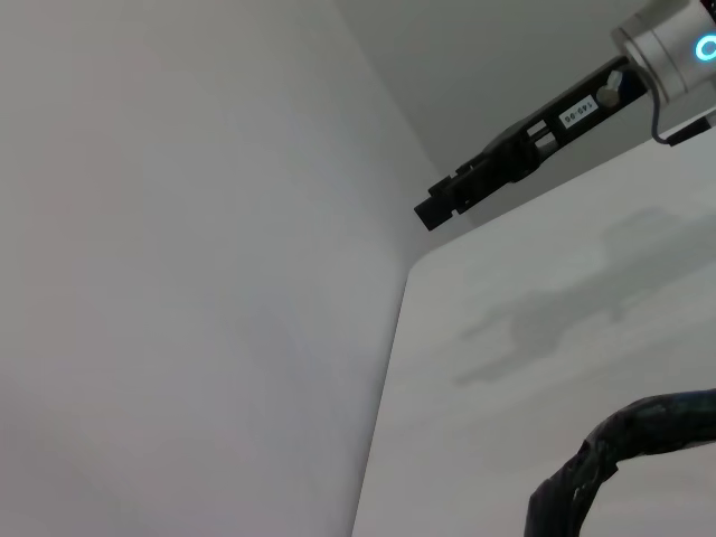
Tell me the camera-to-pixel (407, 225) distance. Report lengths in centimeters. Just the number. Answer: 83.6
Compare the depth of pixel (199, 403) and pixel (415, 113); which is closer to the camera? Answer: pixel (199, 403)
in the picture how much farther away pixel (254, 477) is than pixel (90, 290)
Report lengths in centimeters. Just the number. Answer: 6.4
